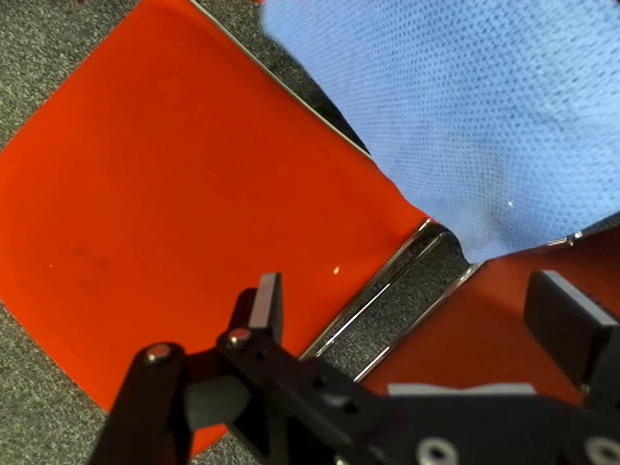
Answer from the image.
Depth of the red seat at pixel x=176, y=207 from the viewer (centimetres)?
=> 51.8 cm
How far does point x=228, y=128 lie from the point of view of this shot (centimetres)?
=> 52.4 cm
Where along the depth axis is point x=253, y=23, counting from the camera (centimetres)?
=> 97.3 cm
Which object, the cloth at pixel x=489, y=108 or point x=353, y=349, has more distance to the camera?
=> point x=353, y=349
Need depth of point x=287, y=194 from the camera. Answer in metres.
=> 0.508 m
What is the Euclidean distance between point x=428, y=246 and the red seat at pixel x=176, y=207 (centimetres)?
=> 55.1 cm
